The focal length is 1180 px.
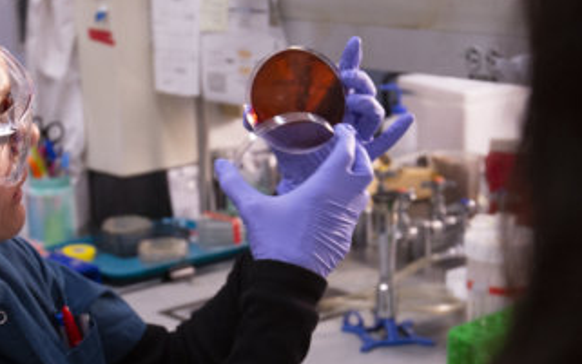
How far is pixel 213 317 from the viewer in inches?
60.3

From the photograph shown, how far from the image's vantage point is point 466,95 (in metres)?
2.71

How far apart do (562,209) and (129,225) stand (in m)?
2.26

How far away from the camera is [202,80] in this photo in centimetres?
268

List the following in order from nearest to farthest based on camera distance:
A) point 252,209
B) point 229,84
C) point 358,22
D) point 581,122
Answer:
point 581,122 < point 252,209 < point 358,22 < point 229,84

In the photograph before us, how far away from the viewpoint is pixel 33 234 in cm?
282

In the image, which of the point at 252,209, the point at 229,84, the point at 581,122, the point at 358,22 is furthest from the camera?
the point at 229,84

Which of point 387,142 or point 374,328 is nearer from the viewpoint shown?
point 387,142

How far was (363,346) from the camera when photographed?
2.22m

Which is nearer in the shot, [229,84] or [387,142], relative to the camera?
[387,142]

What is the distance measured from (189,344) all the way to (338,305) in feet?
3.05

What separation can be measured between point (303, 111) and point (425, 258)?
1.11m

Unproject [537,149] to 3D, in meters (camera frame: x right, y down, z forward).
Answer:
(0.11, -0.01, 0.55)

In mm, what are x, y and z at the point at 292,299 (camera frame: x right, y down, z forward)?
(2, 126, 1250)

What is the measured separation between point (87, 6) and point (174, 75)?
281 millimetres

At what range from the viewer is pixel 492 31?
6.32 feet

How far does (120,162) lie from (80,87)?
0.78ft

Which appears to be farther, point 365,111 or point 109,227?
point 109,227

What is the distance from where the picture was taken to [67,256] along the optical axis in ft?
8.68

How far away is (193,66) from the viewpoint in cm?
269

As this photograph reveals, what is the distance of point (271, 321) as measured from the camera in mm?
1236

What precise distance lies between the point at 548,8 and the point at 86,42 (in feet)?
7.85

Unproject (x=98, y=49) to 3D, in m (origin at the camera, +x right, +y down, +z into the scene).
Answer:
(-0.45, -0.31, 2.80)
